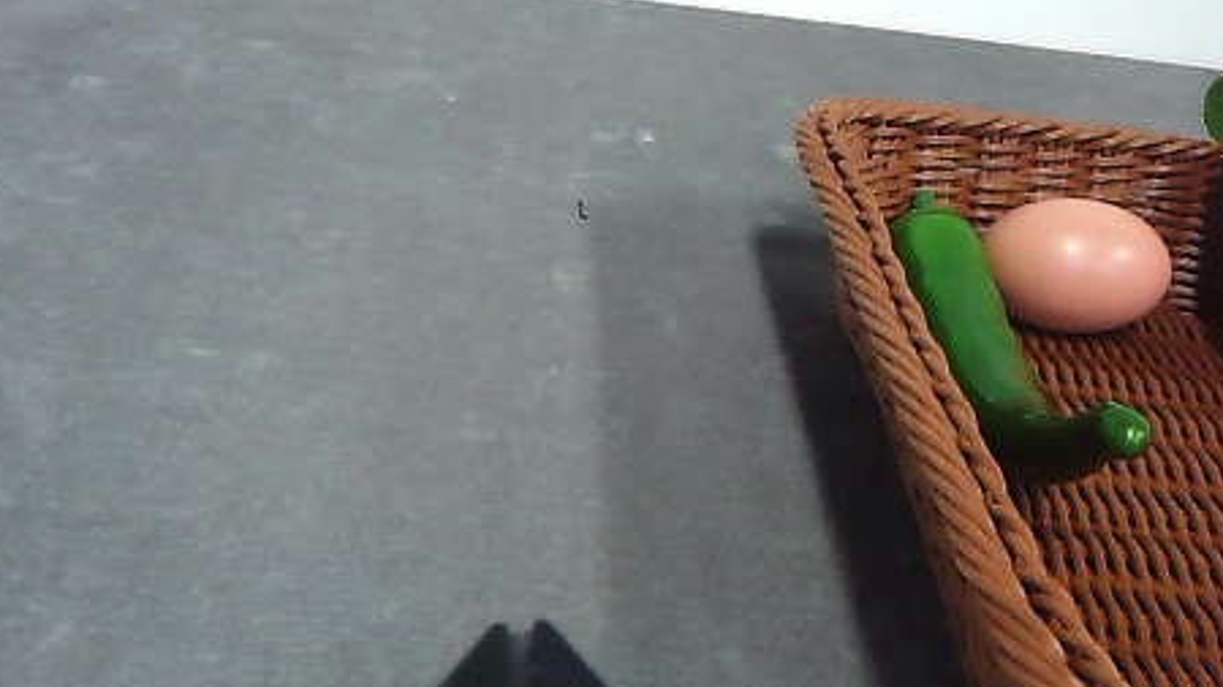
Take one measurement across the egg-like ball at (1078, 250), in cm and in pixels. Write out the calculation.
Physical size ≈ 4.3 cm
Edge pixels: (1078, 199), (1078, 332)
Size in the image = 332 − 199 = 133 px
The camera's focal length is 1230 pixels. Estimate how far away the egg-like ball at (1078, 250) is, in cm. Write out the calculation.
Distance from the camera = focal length × physical size ÷ size in the image = 1230 × 4.3 ÷ 133 = 39.8 cm
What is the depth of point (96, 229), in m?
0.421
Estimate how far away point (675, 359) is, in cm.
39.4
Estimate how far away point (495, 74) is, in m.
0.590
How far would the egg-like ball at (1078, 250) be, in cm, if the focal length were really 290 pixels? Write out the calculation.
Distance from the camera = focal length × physical size ÷ size in the image = 290 × 4.3 ÷ 133 = 9.4 cm
